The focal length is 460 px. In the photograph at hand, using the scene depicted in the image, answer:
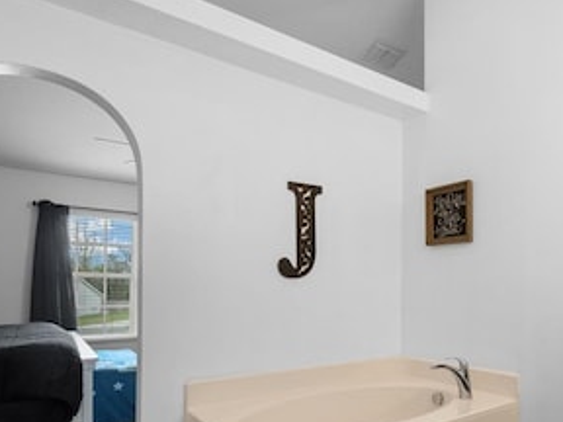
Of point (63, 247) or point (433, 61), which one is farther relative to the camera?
point (63, 247)

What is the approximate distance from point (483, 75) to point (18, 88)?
3257 mm

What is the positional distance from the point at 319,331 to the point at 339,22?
2.10 metres

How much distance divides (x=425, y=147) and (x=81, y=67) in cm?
180

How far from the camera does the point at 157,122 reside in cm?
253

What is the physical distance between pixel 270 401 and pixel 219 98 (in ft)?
5.21

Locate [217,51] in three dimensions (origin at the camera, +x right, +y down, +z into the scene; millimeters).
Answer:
(-255, -763, 2637)

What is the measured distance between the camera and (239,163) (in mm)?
2690

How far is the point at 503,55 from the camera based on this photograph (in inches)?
96.5

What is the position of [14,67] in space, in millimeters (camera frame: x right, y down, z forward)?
(-994, -537, 2351)

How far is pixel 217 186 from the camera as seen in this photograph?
2615mm

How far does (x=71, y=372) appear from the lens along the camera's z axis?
3400 mm

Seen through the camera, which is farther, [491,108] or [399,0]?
[399,0]

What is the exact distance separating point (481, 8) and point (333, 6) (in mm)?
1010

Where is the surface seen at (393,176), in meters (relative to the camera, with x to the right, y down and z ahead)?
(0.77, -0.22, 3.08)

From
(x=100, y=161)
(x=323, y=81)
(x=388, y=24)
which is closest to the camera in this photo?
(x=323, y=81)

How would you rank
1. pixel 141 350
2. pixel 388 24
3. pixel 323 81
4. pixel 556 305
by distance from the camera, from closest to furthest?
1. pixel 556 305
2. pixel 141 350
3. pixel 323 81
4. pixel 388 24

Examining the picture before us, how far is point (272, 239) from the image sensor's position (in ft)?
8.91

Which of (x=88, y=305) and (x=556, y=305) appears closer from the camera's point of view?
(x=556, y=305)

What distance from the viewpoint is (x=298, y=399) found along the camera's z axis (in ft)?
7.92

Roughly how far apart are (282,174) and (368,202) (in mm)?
588

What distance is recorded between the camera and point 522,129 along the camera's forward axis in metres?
2.28

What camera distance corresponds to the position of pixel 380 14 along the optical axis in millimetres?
3362
